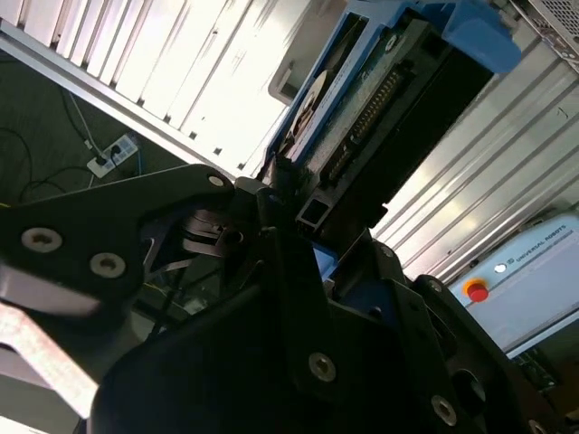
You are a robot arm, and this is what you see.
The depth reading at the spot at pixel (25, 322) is 2.5 in.
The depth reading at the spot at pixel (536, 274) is 21.8 in.
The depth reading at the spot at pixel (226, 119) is 19.3 in.
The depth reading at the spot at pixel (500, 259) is 21.2 in.
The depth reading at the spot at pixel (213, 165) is 20.8 in.
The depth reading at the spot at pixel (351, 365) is 3.0 in.
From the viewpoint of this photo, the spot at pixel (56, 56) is 17.8 in away.
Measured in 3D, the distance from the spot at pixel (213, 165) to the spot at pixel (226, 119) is 2.9 in.
